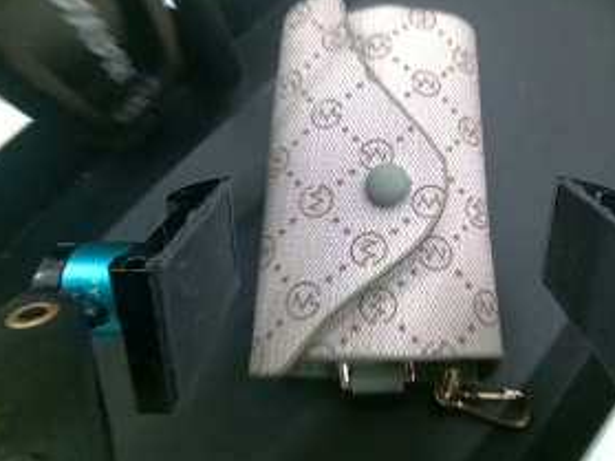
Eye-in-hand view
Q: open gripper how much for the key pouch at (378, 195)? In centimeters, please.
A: 5.8
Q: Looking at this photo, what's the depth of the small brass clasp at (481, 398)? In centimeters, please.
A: 12.7
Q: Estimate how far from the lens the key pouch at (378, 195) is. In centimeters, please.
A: 11.3
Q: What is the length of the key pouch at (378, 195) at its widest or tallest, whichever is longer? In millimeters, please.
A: 108
